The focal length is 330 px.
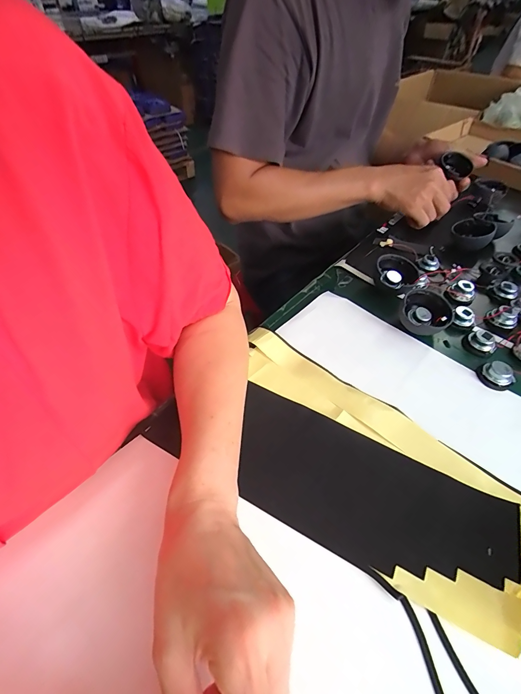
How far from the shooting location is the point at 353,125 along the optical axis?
0.630 metres

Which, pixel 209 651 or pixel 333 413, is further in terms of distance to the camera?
pixel 333 413

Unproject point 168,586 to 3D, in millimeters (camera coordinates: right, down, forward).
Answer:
(-53, 138, 190)

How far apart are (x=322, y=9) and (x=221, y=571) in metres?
0.686

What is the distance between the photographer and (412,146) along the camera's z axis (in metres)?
0.695

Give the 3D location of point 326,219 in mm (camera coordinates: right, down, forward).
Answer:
(147, -282, 733)

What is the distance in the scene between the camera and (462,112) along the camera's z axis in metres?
1.096

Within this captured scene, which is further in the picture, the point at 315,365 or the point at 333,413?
the point at 315,365

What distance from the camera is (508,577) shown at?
24.4 centimetres

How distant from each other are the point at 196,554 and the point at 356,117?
0.730 meters

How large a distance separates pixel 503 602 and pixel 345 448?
0.147 metres

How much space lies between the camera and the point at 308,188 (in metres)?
0.548

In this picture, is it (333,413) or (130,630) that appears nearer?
(130,630)

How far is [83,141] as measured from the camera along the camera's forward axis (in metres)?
0.179

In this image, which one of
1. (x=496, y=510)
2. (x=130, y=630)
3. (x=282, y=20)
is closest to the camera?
(x=130, y=630)

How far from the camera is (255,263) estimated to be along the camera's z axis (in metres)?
0.747

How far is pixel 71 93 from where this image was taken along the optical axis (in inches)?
6.62

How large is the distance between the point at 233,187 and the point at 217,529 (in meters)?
0.509

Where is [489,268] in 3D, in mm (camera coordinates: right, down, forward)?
(349, -119, 505)

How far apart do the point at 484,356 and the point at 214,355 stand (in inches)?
12.90

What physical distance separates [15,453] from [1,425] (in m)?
0.022

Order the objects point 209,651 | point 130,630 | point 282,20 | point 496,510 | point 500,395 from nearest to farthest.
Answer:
1. point 209,651
2. point 130,630
3. point 496,510
4. point 500,395
5. point 282,20

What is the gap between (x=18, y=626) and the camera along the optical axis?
0.738 ft
